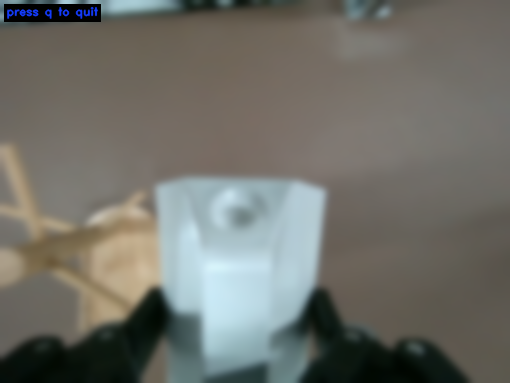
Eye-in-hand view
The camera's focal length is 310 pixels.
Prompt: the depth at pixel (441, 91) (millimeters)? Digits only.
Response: 587

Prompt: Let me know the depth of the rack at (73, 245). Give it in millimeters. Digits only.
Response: 285

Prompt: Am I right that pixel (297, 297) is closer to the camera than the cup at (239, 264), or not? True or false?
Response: False.

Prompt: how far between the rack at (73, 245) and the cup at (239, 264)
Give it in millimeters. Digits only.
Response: 248

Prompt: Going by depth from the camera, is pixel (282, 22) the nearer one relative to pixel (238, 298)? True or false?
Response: False.

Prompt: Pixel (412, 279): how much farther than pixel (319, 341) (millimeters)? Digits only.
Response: 443

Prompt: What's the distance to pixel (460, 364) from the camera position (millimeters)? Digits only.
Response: 595

